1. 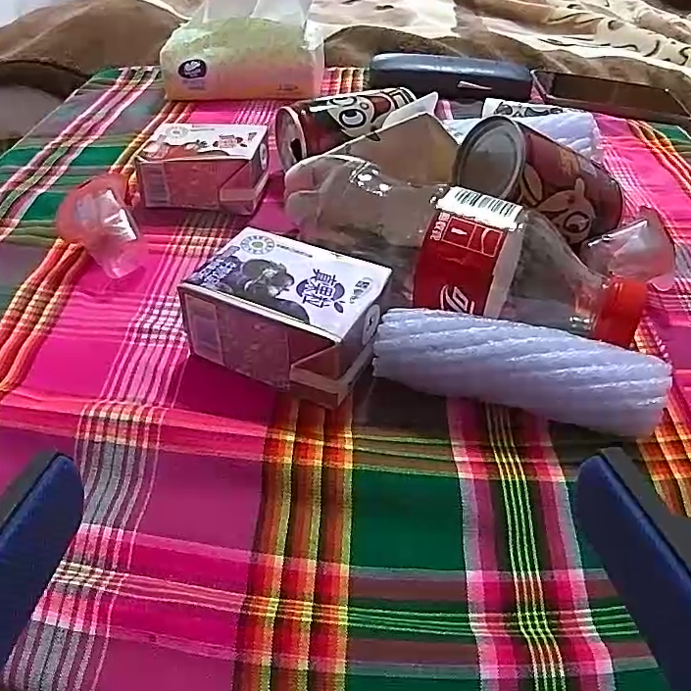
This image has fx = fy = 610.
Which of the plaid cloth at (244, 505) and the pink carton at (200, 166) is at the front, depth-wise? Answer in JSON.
{"value": "plaid cloth"}
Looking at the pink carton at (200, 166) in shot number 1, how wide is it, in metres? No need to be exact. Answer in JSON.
{"value_m": 0.07}
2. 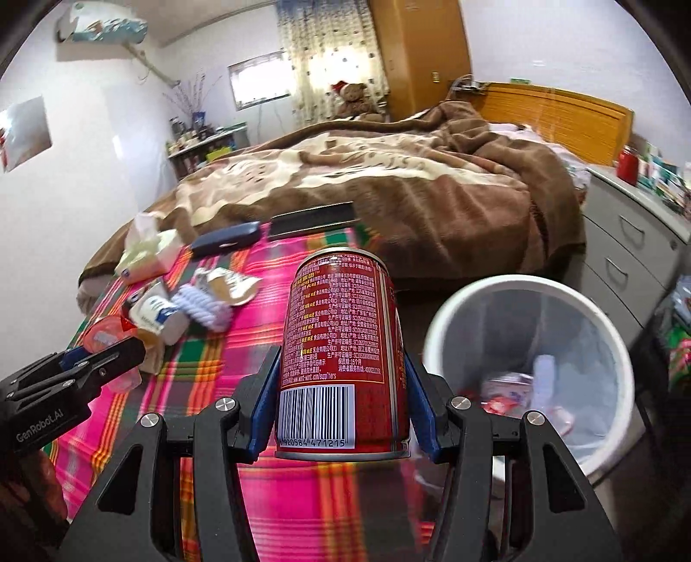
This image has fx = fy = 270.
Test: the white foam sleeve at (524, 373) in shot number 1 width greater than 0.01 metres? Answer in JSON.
{"value": true}
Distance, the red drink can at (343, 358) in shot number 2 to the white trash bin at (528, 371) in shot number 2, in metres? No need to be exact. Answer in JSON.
{"value_m": 0.36}
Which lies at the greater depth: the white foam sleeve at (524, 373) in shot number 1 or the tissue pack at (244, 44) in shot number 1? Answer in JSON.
{"value": "tissue pack"}
